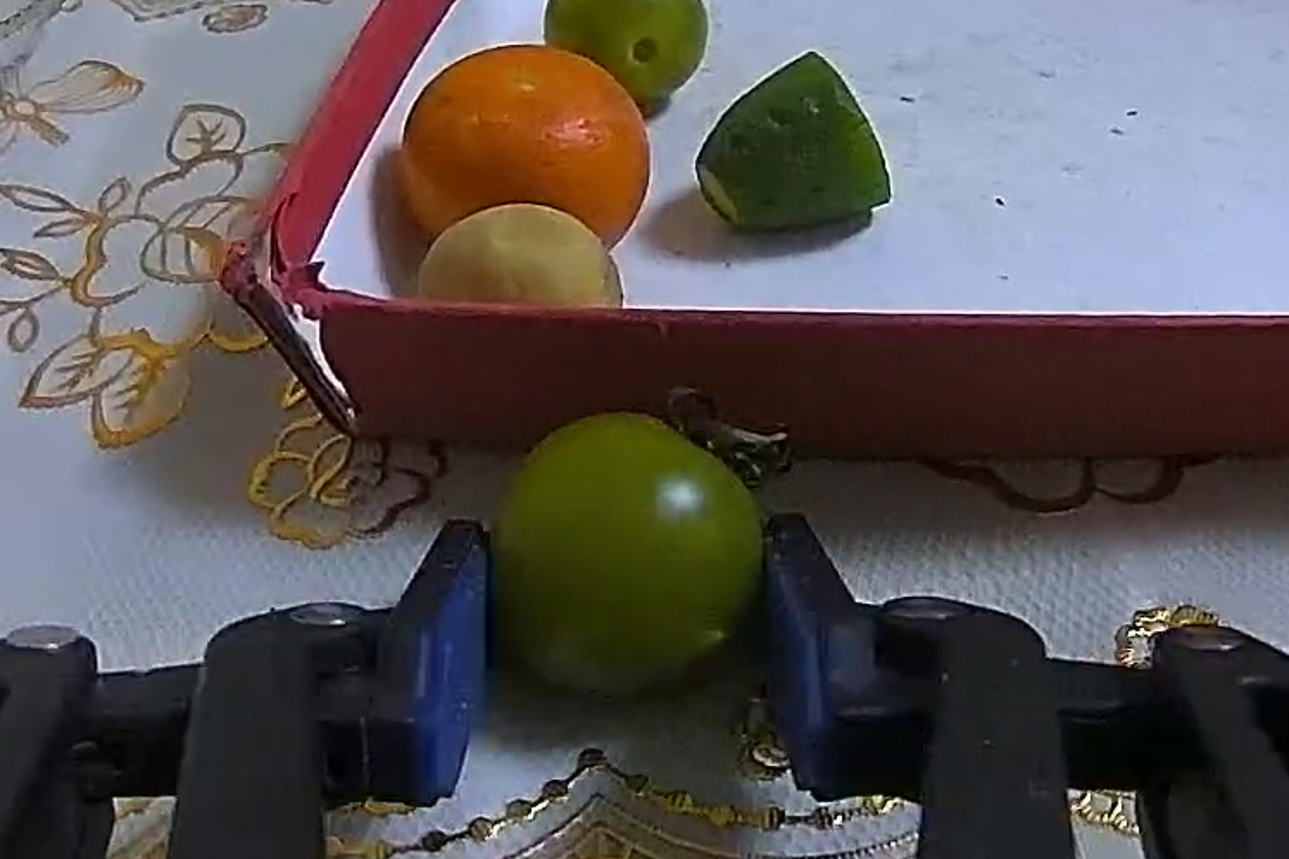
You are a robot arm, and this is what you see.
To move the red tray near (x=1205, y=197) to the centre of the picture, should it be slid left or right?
left

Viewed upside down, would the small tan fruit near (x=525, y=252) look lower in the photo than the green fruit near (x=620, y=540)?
yes

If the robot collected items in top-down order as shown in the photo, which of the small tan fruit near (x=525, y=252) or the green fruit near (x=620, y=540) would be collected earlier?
the small tan fruit

